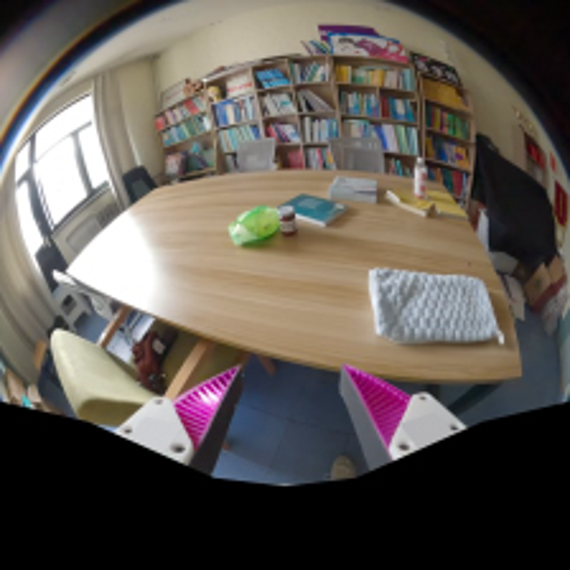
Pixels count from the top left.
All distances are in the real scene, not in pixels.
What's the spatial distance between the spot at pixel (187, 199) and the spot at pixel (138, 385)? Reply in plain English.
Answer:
Looks like 1.15m.
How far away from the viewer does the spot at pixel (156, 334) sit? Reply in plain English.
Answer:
It's about 0.78m away.
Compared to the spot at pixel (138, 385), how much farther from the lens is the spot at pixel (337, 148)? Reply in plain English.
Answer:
Roughly 0.87m.
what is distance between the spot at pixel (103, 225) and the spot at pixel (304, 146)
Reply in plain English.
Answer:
Roughly 2.44m in a straight line.
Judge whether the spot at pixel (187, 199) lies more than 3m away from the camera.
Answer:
no
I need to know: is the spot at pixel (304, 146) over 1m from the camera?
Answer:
yes
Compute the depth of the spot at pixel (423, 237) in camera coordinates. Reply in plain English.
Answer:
The spot at pixel (423, 237) sits about 0.66m away.
